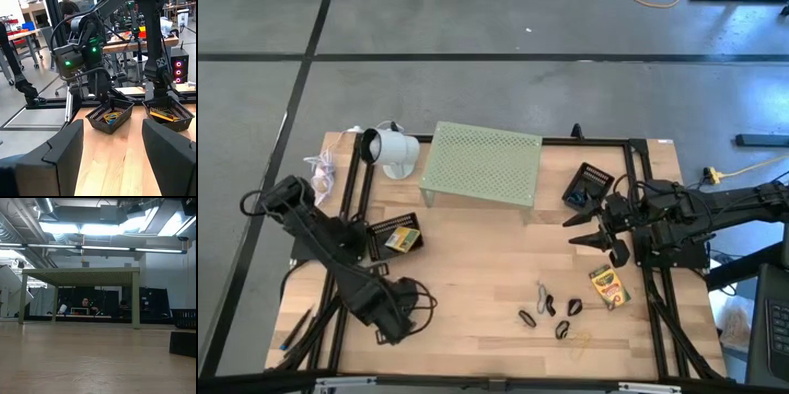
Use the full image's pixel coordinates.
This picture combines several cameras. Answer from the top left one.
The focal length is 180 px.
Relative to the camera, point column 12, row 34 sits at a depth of 439.2 cm.
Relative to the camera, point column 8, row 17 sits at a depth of 450.3 cm.
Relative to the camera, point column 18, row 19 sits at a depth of 461.9 cm.
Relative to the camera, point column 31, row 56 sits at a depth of 523.3 cm.
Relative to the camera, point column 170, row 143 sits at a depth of 7.4 cm.
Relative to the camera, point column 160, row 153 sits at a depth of 8.3 cm.
